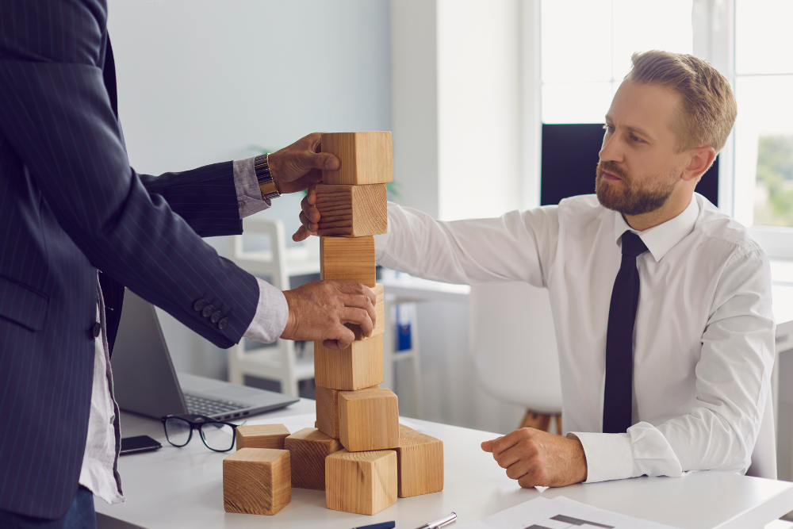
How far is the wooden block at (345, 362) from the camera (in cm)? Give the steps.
Endpoints: (314, 362), (383, 362)
Real span ~ 9.3 cm
Apparent span = 383 - 314 = 69 px
Focal length ~ 740 px
Distance = focal length * real span / apparent span = 740 * 9.3 / 69 = 99.7 cm
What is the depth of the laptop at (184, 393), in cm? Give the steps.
Endpoints: (125, 291), (296, 400)
Real span ~ 37.6 cm
Apparent span = sqrt((296 - 125)**2 + (400 - 291)**2) = 203 px
Distance = focal length * real span / apparent span = 740 * 37.6 / 203 = 137.1 cm
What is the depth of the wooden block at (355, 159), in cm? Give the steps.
Endpoints: (320, 150), (392, 150)
Real span ~ 9.6 cm
Apparent span = 392 - 320 = 72 px
Distance = focal length * real span / apparent span = 740 * 9.6 / 72 = 98.7 cm
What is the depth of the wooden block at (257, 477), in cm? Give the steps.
Endpoints: (223, 481), (291, 481)
Real span ~ 8.5 cm
Apparent span = 291 - 223 = 68 px
Distance = focal length * real span / apparent span = 740 * 8.5 / 68 = 92.5 cm
